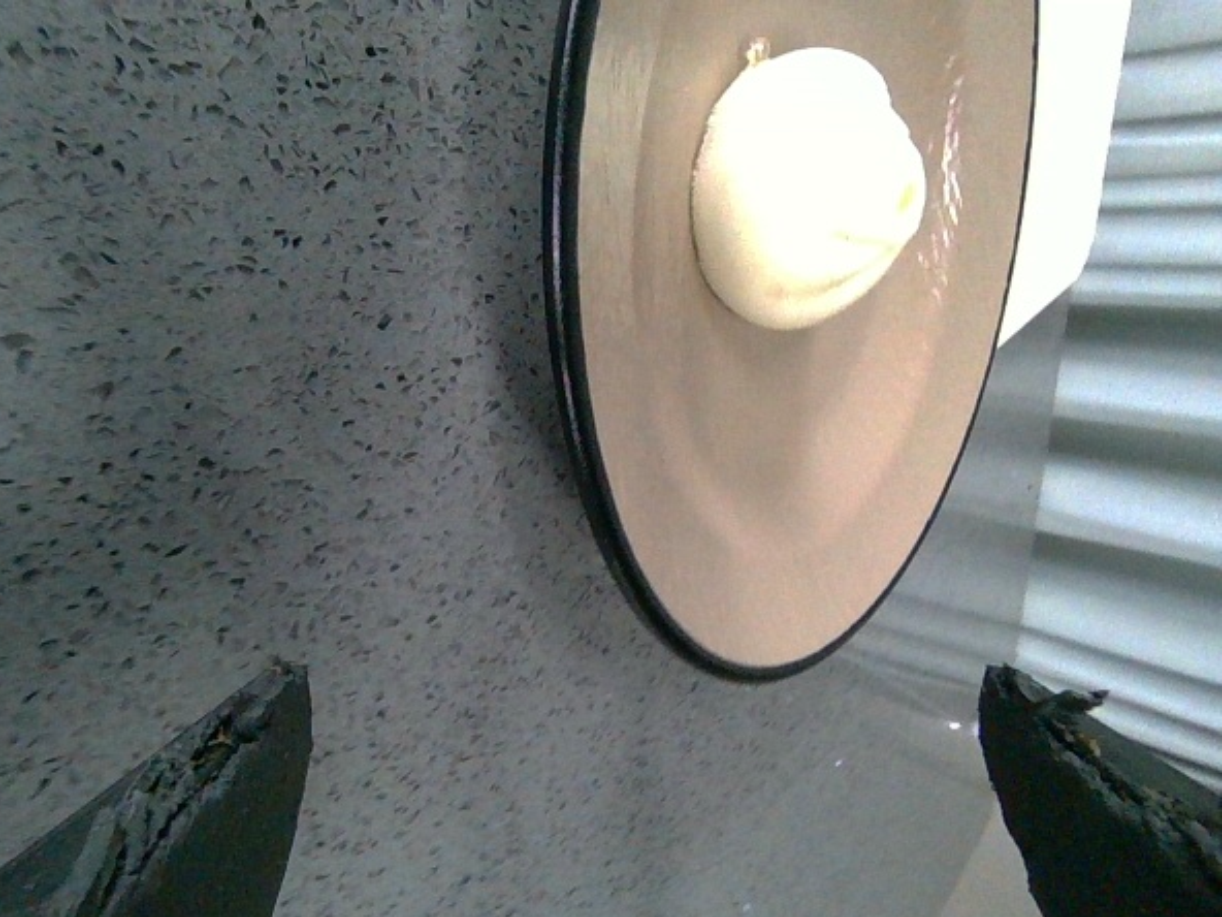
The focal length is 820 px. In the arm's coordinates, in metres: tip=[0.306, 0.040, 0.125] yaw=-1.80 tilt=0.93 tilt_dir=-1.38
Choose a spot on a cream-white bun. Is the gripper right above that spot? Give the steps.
Cream-white bun: at (810, 184)
Spot straight below the gripper: (272, 575)
Error right in the image ≈ 0.083 m
Error up in the image ≈ 0.073 m
Image right, in the arm's axes = (cos(yaw), sin(yaw)) = (cos(-1.80), sin(-1.80)) = (-0.227, -0.974)
Image up, in the arm's axes = (-sin(yaw), cos(yaw)) = (0.974, -0.227)
Move = error right · image right + error up · image up = 0.083 · (-0.227, -0.974) + 0.073 · (0.974, -0.227) = (0.052, -0.097) m
New position = tip + move = (0.306, 0.040) + (0.052, -0.097) = (0.358, -0.057) m
Distance to move = √(0.052² + (-0.097)²) = 0.110 m
Lined up (within 0.02 m)? 0.110 ≥ 0.02, so no
